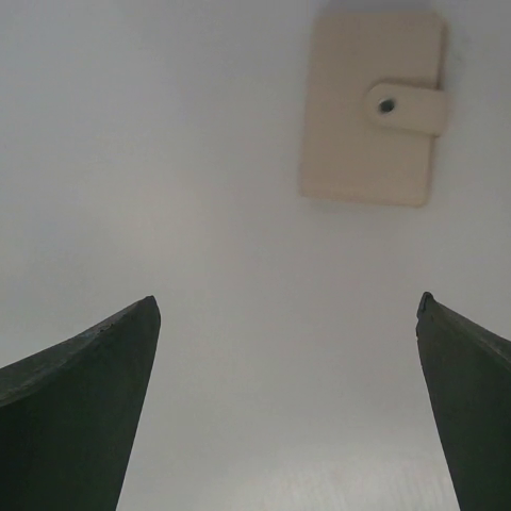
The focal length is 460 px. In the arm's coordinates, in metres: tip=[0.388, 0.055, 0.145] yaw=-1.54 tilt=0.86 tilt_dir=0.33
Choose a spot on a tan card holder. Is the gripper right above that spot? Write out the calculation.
Tan card holder: pixel (376, 103)
Where the gripper would land: (361, 264)
Offset right in the picture ≈ 0.009 m
Offset up in the picture ≈ 0.095 m
Picture right, in the arm's axes = (cos(yaw), sin(yaw)) = (cos(-1.54), sin(-1.54)) = (0.031, -1.000)
Picture up, in the arm's axes = (-sin(yaw), cos(yaw)) = (1.000, 0.031)
Move = offset right × picture right + offset up × picture up = 0.009 × (0.031, -1.000) + 0.095 × (1.000, 0.031) = (0.095, -0.006) m
New position = tip + move = (0.388, 0.055) + (0.095, -0.006) = (0.483, 0.049) m
Length of the move = √(0.095² + (-0.006)²) = 0.095 m
Lined up (within 0.02 m)? 0.095 ≥ 0.02, so no
